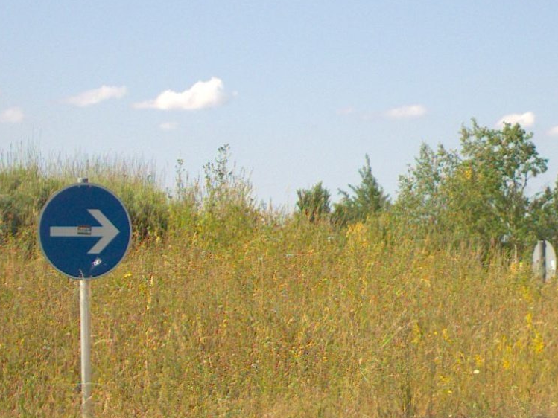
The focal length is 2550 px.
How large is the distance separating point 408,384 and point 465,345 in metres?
1.67

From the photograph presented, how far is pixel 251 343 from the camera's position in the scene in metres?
18.3

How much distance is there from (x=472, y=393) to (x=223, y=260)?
6.18 meters

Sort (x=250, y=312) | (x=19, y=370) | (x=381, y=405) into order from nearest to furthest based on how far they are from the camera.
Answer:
(x=381, y=405) < (x=19, y=370) < (x=250, y=312)

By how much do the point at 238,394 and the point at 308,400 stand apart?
185 cm

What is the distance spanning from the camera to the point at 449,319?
20043 millimetres

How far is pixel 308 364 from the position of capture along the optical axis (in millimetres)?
18302

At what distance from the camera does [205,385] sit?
54.1ft

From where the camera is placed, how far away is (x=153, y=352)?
17.3 meters

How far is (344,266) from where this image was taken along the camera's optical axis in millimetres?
23771

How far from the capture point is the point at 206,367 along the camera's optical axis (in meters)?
16.3

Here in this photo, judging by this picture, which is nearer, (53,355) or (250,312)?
(53,355)

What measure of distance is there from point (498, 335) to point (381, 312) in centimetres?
94

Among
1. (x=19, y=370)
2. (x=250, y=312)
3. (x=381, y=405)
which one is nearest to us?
(x=381, y=405)

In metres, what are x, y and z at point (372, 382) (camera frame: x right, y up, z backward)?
(0.64, -1.18, -17.38)

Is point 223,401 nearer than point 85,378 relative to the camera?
Yes

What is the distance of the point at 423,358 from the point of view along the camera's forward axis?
16350 mm

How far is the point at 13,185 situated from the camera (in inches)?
908

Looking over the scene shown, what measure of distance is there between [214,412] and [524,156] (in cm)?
6292

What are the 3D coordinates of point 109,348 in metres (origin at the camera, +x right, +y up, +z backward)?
(-1.21, -0.99, -18.19)

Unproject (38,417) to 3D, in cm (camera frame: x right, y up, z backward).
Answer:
(-140, -121, -1489)

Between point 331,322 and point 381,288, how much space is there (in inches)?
26.3

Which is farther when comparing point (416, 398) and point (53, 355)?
point (53, 355)
